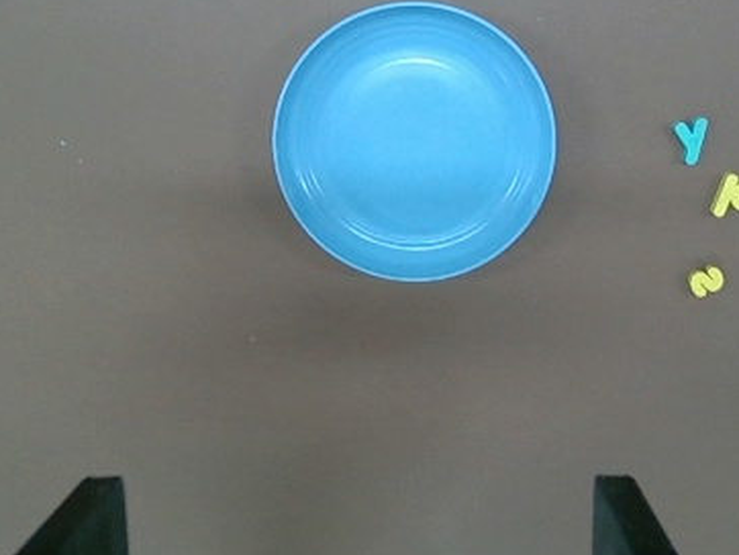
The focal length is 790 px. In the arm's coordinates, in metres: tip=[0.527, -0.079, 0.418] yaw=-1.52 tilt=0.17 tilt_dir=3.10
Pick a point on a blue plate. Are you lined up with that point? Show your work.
Blue plate: pixel (413, 115)
Spot straight below the gripper: (407, 133)
Offset right in the image ≈ 0.005 m
Offset up in the image ≈ 0.014 m
Image right, in the arm's axes = (cos(yaw), sin(yaw)) = (cos(-1.52), sin(-1.52)) = (0.051, -0.999)
Image up, in the arm's axes = (-sin(yaw), cos(yaw)) = (0.999, 0.051)
Move = offset right · image right + offset up · image up = 0.005 · (0.051, -0.999) + 0.014 · (0.999, 0.051) = (0.014, -0.004) m
Goal = tip + move = (0.527, -0.079) + (0.014, -0.004) = (0.541, -0.083) m
Distance to move = √(0.014² + (-0.004)²) = 0.015 m
Lined up (within 0.02 m)? 0.015 < 0.02, so yes
